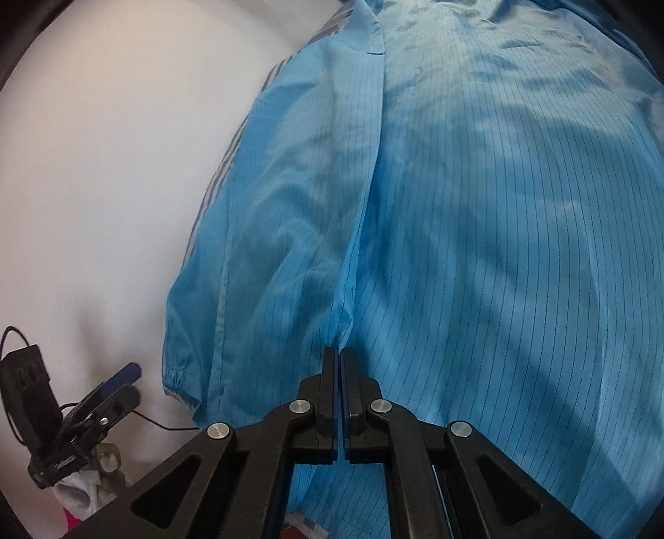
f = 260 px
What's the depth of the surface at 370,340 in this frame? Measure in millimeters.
125 mm
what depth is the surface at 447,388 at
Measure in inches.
4.0 in
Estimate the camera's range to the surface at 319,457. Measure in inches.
2.5 in
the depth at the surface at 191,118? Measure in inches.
18.0 in
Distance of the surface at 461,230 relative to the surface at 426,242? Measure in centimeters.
2.0 cm
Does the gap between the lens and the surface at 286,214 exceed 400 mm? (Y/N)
N
